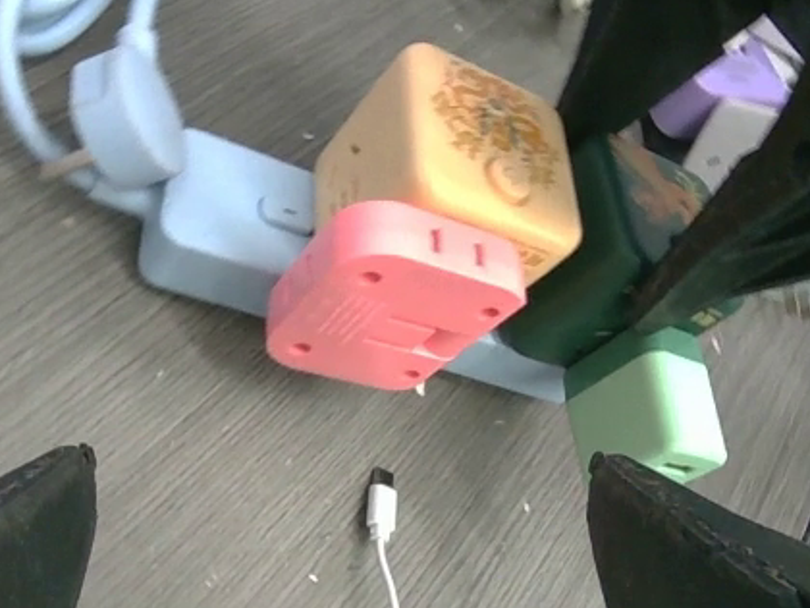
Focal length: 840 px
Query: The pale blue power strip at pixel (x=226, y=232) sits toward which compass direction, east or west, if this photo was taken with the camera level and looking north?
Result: west
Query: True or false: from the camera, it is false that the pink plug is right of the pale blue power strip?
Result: false
